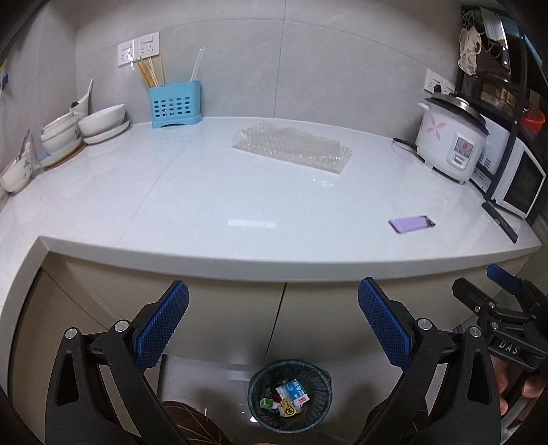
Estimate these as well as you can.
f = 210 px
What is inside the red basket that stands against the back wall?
The basket is blue, and it holds utensils.
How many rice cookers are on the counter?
There is one rice cooker.
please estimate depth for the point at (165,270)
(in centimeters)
21.9 cm
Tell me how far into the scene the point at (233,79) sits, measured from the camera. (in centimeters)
52.3 cm
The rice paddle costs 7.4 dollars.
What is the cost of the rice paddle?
7.4 dollars
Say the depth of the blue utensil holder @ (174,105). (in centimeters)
49.3 cm
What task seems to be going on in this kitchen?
Possibly tidying or wiping the counter.
